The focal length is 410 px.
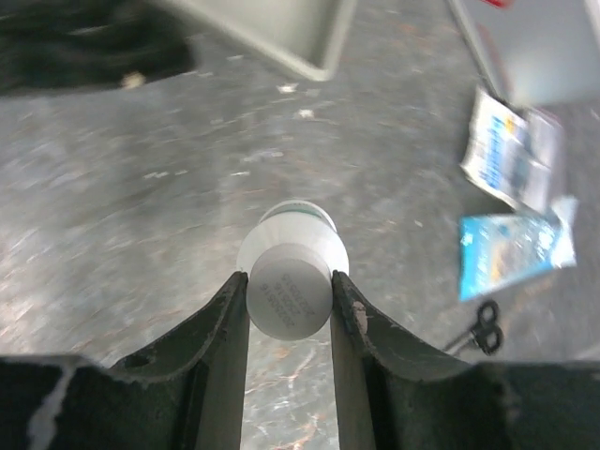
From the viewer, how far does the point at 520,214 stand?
44.6cm

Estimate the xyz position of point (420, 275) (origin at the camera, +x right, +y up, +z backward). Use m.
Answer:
(0.121, -0.051, -0.409)

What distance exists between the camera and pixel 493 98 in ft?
1.40

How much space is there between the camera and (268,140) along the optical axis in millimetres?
314

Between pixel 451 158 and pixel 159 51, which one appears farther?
pixel 451 158

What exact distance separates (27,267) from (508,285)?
48.0 centimetres

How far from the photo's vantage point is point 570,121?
50.6cm

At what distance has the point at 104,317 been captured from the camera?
0.890ft

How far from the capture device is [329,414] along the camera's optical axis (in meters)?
0.37

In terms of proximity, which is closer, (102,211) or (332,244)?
(332,244)

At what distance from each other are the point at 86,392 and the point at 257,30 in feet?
1.00

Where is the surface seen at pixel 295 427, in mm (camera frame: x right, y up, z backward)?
(-4, -180, -357)

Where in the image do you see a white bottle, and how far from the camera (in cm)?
[292,267], 12.8 cm

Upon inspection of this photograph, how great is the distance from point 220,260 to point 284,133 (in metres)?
0.11

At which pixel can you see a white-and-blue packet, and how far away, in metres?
(505, 151), 0.420 metres

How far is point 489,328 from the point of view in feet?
1.53

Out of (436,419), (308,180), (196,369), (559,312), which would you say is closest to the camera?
(436,419)

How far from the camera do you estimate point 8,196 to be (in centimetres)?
23.8

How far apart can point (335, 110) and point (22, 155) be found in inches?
8.93
